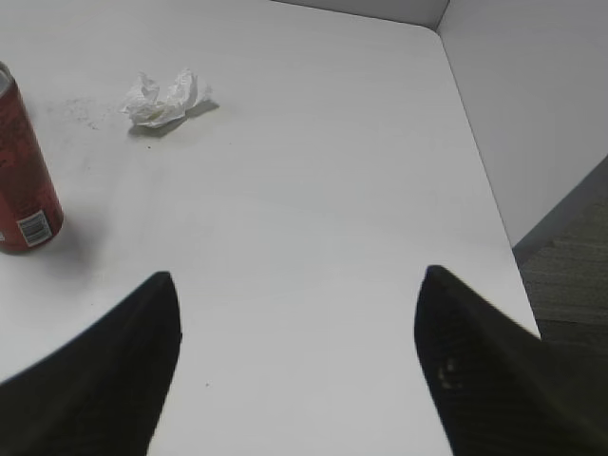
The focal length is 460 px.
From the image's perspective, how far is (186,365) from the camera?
1.067 feet

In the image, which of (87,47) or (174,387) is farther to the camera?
(87,47)

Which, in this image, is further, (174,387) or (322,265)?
(322,265)

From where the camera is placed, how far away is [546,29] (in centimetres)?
42.2

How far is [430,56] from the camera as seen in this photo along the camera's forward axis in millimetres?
619

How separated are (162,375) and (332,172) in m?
0.368

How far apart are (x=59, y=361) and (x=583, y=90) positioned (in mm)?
408

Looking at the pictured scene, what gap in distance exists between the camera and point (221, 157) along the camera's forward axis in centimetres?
44.8

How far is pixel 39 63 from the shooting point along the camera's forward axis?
19.01 inches

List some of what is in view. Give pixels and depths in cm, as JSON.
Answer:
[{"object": "can", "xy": [24, 175], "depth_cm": 30.9}, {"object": "crumpled white tissue", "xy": [170, 99], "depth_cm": 45.8}]

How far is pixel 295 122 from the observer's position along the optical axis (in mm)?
497

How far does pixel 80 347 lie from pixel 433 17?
681mm

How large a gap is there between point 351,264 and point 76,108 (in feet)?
0.992

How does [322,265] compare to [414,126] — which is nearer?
[322,265]

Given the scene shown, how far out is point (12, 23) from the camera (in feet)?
1.686

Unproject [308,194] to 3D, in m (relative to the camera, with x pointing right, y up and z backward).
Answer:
(0.002, 0.016, -0.439)

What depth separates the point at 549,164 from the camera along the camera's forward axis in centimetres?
40.2

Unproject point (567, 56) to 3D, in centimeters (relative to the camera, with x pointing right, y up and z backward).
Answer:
(21.8, 12.8, -39.2)
